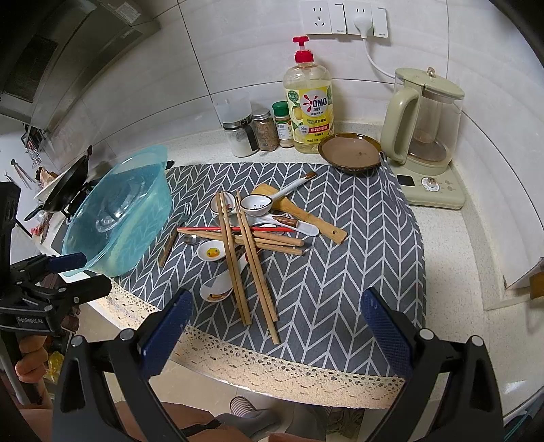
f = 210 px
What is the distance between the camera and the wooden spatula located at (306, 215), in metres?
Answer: 0.343 m from the camera.
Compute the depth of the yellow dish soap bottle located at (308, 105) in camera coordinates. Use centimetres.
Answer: Approximately 35.5 cm.
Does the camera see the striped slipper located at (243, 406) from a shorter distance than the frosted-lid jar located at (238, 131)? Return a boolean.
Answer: False
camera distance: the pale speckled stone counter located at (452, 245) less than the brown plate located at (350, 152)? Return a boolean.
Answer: True
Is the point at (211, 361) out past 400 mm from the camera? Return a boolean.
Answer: False
